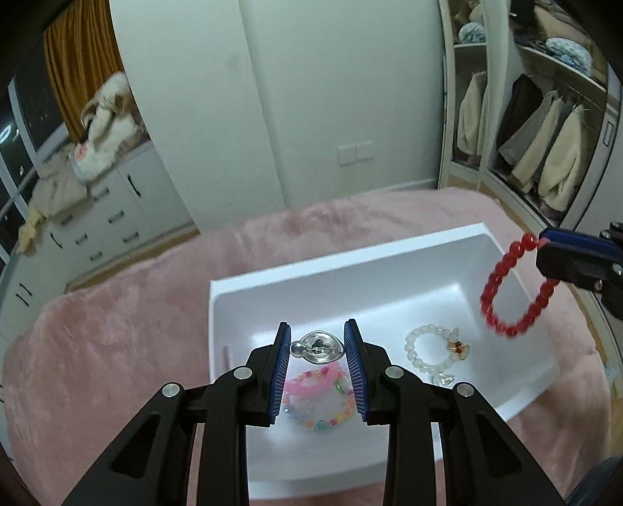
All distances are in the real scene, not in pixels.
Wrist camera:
What distance is there between the spot at [477, 378] and the spot at [430, 262]?
152 millimetres.
Answer this for the image: the spot at [320, 257] closer to the camera than the spot at [477, 378]?
No.
Please report the distance between the lens and the spot at [245, 67].
506 millimetres.
